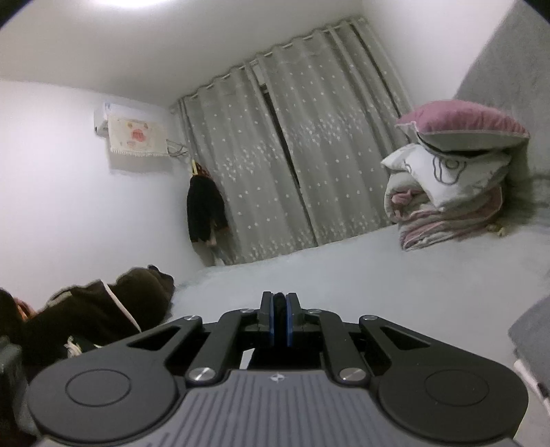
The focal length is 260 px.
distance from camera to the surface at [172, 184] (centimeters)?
I'd say 267.8 cm.
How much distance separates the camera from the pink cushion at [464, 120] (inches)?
Close to 20.8 in.
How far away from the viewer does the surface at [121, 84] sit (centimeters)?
Roughly 200.1 cm.
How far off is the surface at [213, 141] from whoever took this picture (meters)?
It's roughly 2.786 m from the lens.
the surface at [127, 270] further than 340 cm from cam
nope
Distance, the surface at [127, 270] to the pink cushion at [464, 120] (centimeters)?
The distance is about 238.0 cm.
